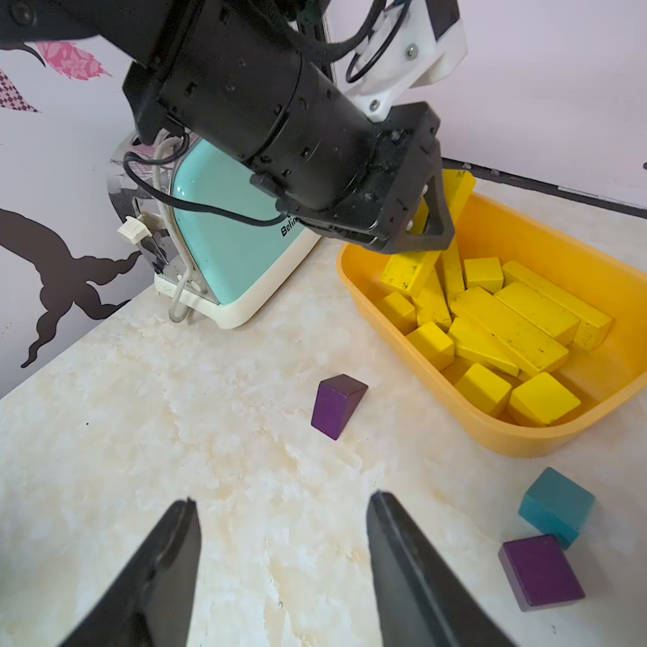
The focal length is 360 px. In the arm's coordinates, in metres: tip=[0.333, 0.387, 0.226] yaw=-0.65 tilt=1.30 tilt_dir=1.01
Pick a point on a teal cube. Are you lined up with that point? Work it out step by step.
Teal cube: pixel (556, 506)
Spot straight below the gripper: (380, 642)
Gap right in the image ≈ 0.120 m
Gap up in the image ≈ 0.052 m
Image right, in the arm's axes = (cos(yaw), sin(yaw)) = (cos(-0.65), sin(-0.65)) = (0.796, -0.605)
Image up, in the arm's axes = (-sin(yaw), cos(yaw)) = (0.605, 0.796)
Move = gap right · image right + gap up · image up = 0.120 · (0.796, -0.605) + 0.052 · (0.605, 0.796) = (0.127, -0.031) m
New position = tip + move = (0.333, 0.387) + (0.127, -0.031) = (0.460, 0.356) m
Distance to move = √(0.127² + (-0.031)²) = 0.131 m
Lined up (within 0.02 m)? 0.131 ≥ 0.02, so no
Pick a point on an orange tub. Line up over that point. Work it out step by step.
Orange tub: pixel (606, 373)
Spot straight below the gripper: (380, 642)
Gap right in the image ≈ 0.204 m
Gap up in the image ≈ 0.144 m
Image right, in the arm's axes = (cos(yaw), sin(yaw)) = (cos(-0.65), sin(-0.65)) = (0.796, -0.605)
Image up, in the arm's axes = (-sin(yaw), cos(yaw)) = (0.605, 0.796)
Move = gap right · image right + gap up · image up = 0.204 · (0.796, -0.605) + 0.144 · (0.605, 0.796) = (0.250, -0.009) m
New position = tip + move = (0.333, 0.387) + (0.250, -0.009) = (0.583, 0.378) m
Distance to move = √(0.250² + (-0.009)²) = 0.250 m
Lined up before the move (within 0.02 m)? 0.250 ≥ 0.02, so no
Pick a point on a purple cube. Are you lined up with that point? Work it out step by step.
Purple cube: pixel (542, 578)
Spot straight below the gripper: (380, 642)
Gap right in the image ≈ 0.098 m
Gap up in the image ≈ 0.020 m
Image right, in the arm's axes = (cos(yaw), sin(yaw)) = (cos(-0.65), sin(-0.65)) = (0.796, -0.605)
Image up, in the arm's axes = (-sin(yaw), cos(yaw)) = (0.605, 0.796)
Move = gap right · image right + gap up · image up = 0.098 · (0.796, -0.605) + 0.020 · (0.605, 0.796) = (0.090, -0.043) m
New position = tip + move = (0.333, 0.387) + (0.090, -0.043) = (0.423, 0.344) m
Distance to move = √(0.090² + (-0.043)²) = 0.100 m
Lined up (within 0.02 m)? 0.100 ≥ 0.02, so no
